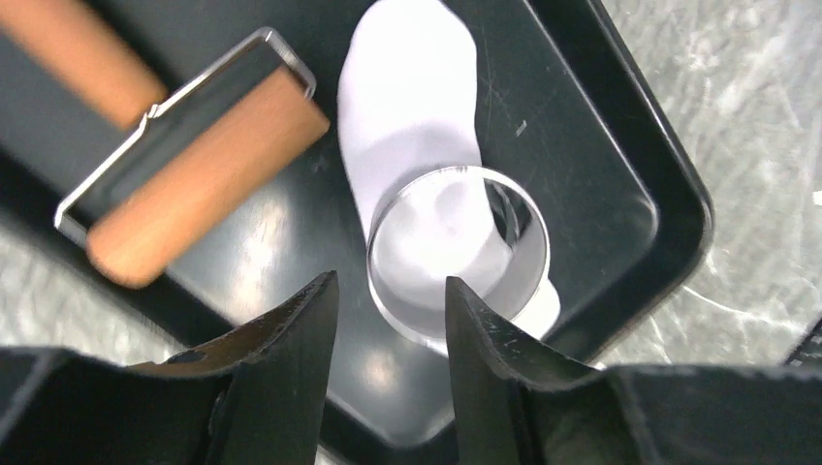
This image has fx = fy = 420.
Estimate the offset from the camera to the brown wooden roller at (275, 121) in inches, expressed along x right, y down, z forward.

(-2.0, -1.7, 6.3)

